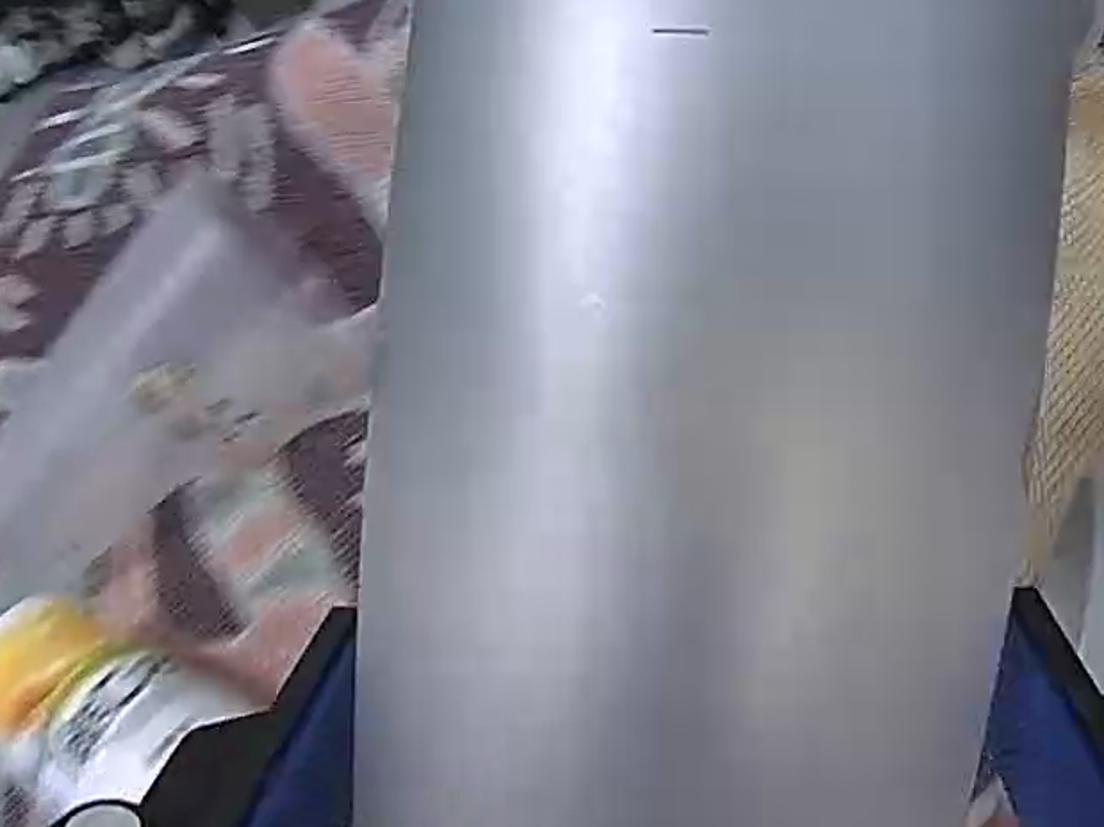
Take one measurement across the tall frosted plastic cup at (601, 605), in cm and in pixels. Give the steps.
True span ≈ 6.0 cm
Endpoints: (361, 579), (996, 650)
Apparent span = √((996 − 361)² + (650 − 579)²) = 639 px
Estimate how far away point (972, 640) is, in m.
0.096
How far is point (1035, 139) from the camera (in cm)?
10.1
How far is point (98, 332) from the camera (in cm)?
32.7
